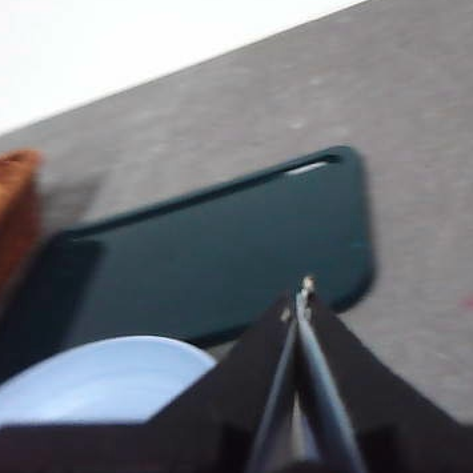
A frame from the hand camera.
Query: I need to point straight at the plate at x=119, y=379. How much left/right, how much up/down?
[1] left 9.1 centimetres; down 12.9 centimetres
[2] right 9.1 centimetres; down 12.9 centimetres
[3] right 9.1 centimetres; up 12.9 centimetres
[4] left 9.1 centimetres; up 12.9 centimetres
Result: [1]
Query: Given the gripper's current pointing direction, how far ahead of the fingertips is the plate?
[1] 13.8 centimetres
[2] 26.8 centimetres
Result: [1]
